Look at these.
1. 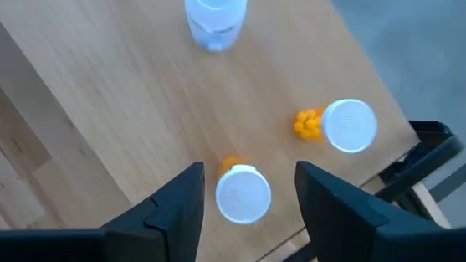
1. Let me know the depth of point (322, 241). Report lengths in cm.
8.5
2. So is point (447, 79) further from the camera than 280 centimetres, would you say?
No.
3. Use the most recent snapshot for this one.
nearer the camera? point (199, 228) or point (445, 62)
point (199, 228)
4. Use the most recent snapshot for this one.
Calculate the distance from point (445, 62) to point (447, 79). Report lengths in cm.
7.7
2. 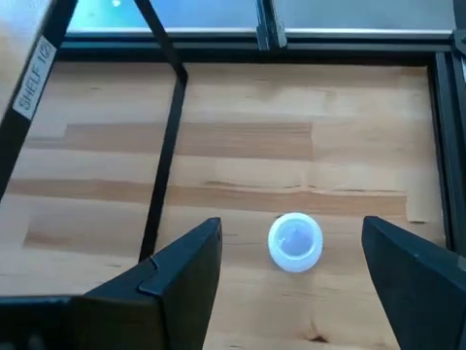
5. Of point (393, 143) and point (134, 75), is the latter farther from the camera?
Yes.
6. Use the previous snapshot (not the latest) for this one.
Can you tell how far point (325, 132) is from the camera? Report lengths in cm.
13.1
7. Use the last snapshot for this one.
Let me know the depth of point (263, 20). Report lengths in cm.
27.2
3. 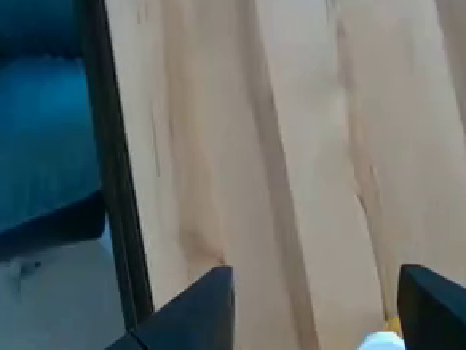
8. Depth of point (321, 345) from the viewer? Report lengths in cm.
25.8
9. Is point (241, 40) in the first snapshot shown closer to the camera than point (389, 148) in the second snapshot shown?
Yes.
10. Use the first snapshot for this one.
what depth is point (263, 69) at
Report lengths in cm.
18.7
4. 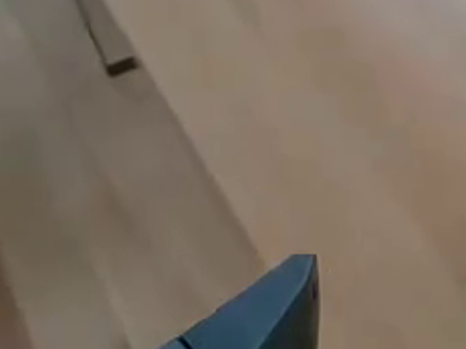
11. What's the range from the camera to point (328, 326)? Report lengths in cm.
20.0
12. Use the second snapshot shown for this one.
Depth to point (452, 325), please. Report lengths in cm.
5.9
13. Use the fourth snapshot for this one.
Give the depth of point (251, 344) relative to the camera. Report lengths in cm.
7.4
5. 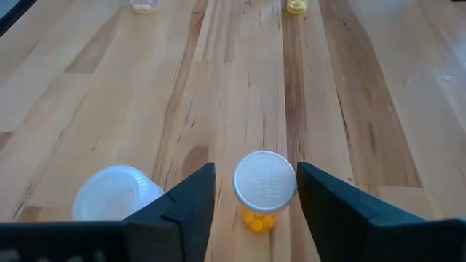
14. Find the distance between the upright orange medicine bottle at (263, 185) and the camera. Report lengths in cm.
9.4
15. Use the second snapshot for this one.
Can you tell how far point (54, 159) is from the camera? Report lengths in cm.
29.9
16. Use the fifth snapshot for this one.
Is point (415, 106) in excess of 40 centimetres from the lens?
No.
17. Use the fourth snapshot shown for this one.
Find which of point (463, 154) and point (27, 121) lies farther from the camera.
point (27, 121)
